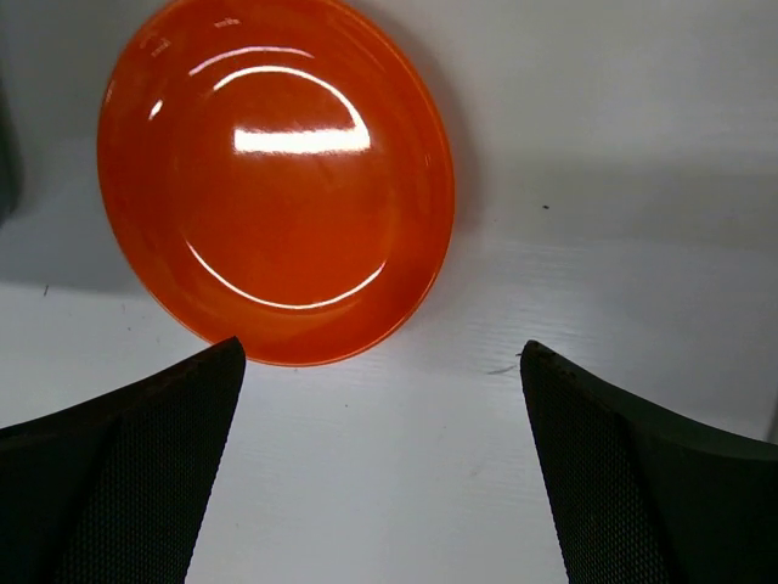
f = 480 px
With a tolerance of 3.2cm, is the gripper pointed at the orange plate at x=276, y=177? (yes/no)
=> no
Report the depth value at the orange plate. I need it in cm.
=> approx. 20.8cm
